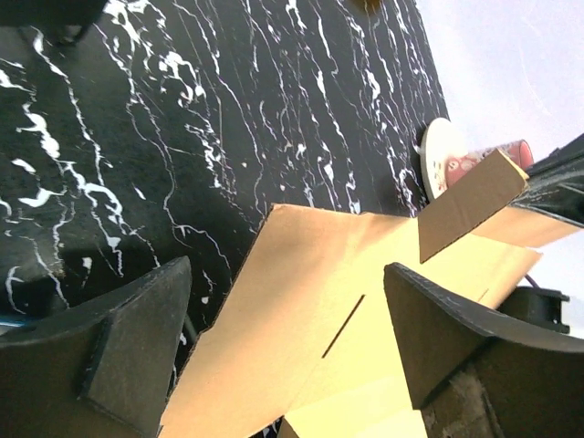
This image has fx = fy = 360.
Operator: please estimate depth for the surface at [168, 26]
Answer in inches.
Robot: 11.4 inches
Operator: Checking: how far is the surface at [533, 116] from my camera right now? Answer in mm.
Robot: 663 millimeters
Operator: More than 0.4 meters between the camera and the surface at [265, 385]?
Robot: no
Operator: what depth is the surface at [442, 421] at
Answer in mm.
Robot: 93 millimeters
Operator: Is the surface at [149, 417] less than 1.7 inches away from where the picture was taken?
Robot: no
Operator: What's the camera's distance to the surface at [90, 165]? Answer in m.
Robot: 0.236 meters
